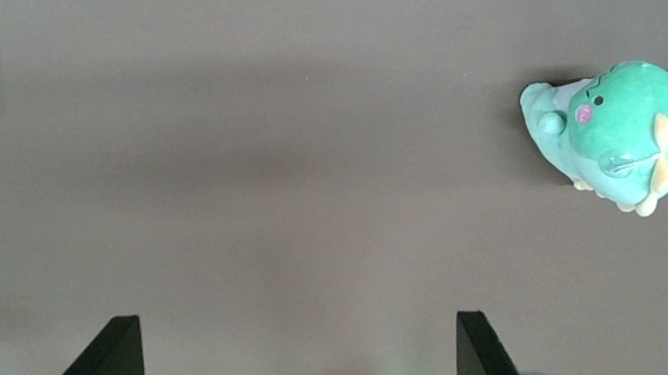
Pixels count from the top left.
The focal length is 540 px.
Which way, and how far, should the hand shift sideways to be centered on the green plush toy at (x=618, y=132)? 24.6 cm right
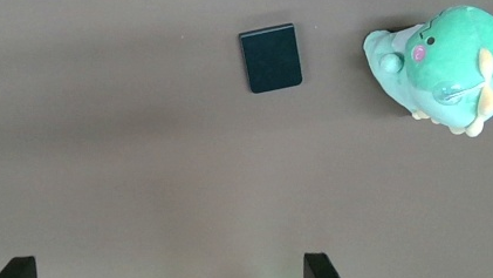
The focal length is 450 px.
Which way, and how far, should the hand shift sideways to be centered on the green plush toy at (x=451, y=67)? 25.6 cm right
